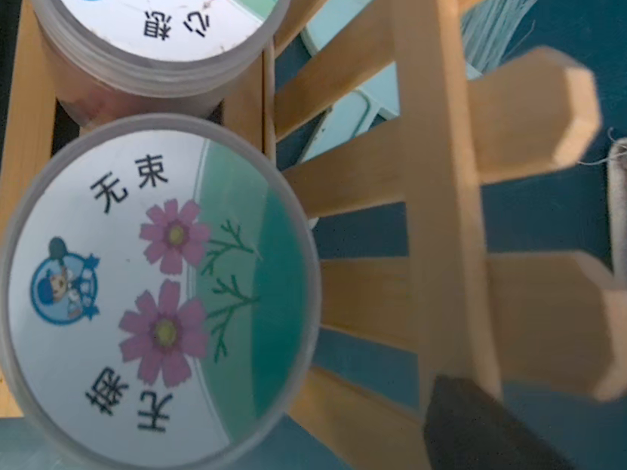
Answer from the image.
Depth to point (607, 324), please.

~0.097 metres

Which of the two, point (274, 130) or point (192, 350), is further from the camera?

point (274, 130)

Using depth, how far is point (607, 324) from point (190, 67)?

~0.105 metres

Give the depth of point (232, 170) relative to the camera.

~0.134 metres

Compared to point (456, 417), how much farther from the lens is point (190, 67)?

~0.033 metres

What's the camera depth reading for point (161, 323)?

~0.124 metres

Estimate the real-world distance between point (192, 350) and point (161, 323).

~0.010 metres

